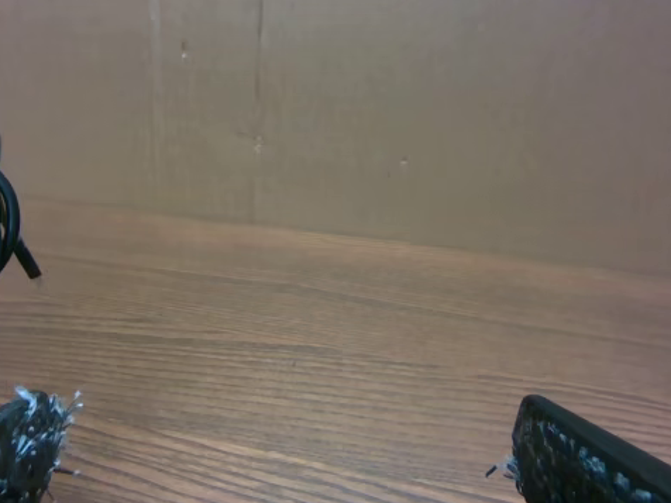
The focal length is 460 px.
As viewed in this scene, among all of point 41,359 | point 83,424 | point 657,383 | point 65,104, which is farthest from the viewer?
point 65,104

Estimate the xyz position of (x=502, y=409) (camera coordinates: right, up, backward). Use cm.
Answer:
(12.9, -12.3, -36.7)

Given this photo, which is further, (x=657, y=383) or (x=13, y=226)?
(x=657, y=383)

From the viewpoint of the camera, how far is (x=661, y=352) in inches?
18.11

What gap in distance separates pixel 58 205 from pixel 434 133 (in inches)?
21.33

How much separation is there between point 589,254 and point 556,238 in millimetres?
49

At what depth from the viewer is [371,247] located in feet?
1.999

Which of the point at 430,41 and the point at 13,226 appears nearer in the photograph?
the point at 13,226

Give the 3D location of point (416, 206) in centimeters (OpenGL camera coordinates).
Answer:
(10.5, 6.0, -61.7)

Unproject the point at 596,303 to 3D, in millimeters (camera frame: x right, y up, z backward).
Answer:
(289, -58, -535)

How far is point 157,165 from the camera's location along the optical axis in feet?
2.059

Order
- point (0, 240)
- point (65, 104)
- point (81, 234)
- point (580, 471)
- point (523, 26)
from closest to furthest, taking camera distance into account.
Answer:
point (580, 471), point (0, 240), point (523, 26), point (81, 234), point (65, 104)

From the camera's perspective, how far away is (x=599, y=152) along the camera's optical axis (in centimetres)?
57.0

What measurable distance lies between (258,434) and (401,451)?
0.099 meters

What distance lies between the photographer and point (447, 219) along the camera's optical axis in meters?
0.619

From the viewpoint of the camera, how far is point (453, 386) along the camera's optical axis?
38.4 centimetres

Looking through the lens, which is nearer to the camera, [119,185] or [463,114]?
[463,114]

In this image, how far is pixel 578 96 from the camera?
1.796 ft

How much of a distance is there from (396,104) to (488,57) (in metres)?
0.113

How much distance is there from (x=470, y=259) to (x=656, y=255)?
234mm

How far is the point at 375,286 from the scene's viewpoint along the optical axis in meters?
0.518

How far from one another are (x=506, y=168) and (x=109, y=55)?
0.532 m

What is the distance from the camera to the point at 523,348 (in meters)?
0.442
